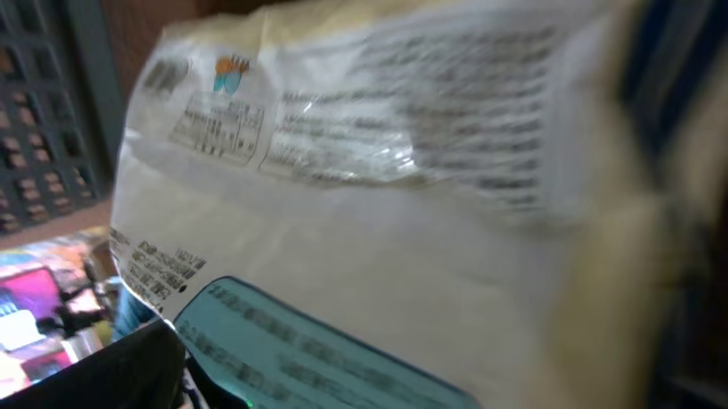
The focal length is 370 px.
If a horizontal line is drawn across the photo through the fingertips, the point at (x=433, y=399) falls below it.
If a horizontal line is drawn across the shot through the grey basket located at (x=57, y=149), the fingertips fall below it.
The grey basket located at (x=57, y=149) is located 39 cm from the end effector's fingertips.
